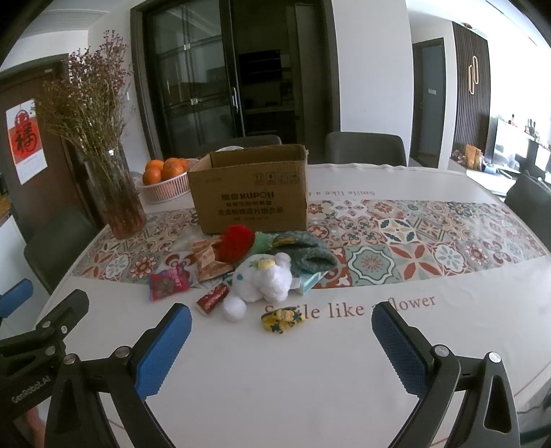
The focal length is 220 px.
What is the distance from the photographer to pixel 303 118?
1.685 metres

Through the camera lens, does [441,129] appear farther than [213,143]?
Yes

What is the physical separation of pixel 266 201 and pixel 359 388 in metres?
0.352

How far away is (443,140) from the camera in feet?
7.245

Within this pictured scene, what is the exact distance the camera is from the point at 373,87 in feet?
4.168

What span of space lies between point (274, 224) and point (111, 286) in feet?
1.279

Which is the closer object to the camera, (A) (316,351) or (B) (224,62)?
(A) (316,351)

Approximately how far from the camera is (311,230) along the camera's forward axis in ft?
1.538

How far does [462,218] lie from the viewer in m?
0.450

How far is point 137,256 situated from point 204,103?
1.530 metres

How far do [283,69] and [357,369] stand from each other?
6.189 ft

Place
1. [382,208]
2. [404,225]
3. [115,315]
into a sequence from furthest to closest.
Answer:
[382,208]
[404,225]
[115,315]

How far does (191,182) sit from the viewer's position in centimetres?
41.8

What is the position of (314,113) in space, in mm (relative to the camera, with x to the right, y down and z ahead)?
(312, -916, 1642)

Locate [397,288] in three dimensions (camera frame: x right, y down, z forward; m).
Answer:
(0.200, 0.102, 0.313)

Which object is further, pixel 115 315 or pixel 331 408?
pixel 115 315

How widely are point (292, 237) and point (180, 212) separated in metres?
0.400

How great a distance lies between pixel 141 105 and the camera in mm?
1406

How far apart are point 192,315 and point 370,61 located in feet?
5.781

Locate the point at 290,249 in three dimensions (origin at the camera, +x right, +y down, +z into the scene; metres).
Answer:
(0.023, 0.039, 0.341)

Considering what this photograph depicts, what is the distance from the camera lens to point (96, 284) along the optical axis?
378 mm

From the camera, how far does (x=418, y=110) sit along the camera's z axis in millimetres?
2510

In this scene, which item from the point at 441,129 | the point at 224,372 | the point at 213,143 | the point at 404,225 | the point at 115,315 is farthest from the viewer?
the point at 441,129
